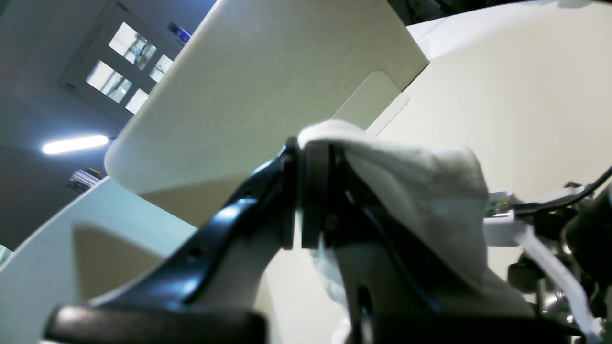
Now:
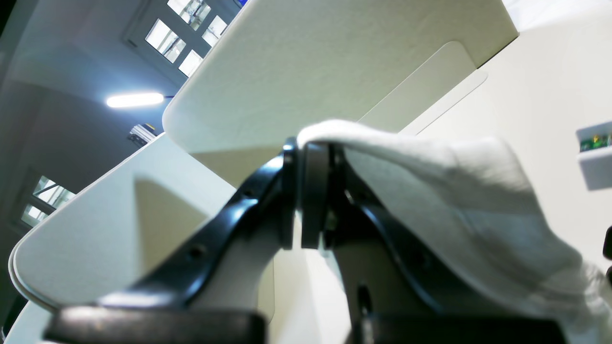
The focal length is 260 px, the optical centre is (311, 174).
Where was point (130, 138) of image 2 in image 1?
[70, 185]
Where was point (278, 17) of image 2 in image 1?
[218, 57]
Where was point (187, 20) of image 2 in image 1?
[132, 59]
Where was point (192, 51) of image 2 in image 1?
[139, 90]
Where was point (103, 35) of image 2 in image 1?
[38, 79]
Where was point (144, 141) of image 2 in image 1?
[87, 187]
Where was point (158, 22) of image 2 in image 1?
[100, 63]
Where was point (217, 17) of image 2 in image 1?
[163, 55]
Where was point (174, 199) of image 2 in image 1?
[122, 244]
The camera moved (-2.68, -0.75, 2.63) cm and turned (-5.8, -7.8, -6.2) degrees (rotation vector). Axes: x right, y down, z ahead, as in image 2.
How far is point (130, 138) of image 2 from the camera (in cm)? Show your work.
Match in image 1: (70, 185)
Lens distortion: small
With the camera's turn undone = (70, 185) rotated by (5.8, 7.8, 6.2) degrees = (129, 137)
Parallax in x = 129 - 130 = -1 px, too small to triangulate
Depth by eye ≈ 152.9 cm
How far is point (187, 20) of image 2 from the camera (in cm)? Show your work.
Match in image 1: (132, 59)
Lens distortion: small
With the camera's turn undone = (132, 59) rotated by (5.8, 7.8, 6.2) degrees = (186, 20)
Parallax in x = 186 - 187 = -1 px, too small to triangulate
Depth by eye ≈ 211.7 cm
